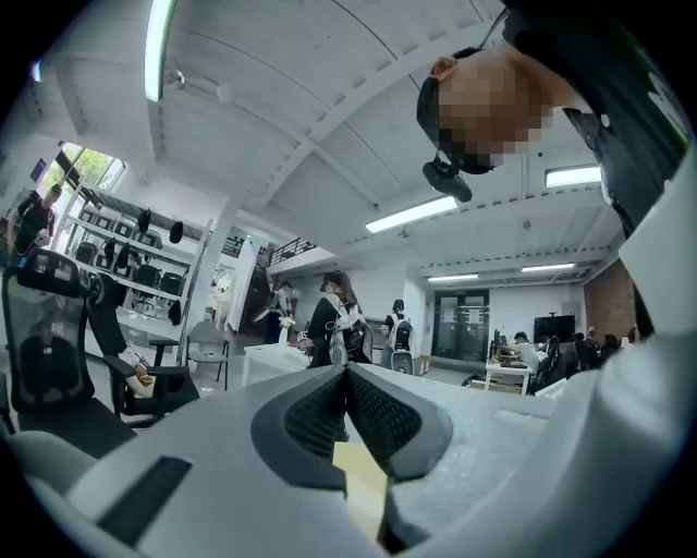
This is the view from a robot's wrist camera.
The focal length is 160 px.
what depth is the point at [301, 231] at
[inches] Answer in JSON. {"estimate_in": 125.2}
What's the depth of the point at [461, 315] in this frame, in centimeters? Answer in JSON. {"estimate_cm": 479.8}
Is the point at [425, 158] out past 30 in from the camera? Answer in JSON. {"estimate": true}
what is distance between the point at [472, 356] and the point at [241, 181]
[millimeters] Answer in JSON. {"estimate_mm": 7285}
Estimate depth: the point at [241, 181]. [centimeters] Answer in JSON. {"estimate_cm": 219.5}
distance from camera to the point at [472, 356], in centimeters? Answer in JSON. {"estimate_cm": 424.3}
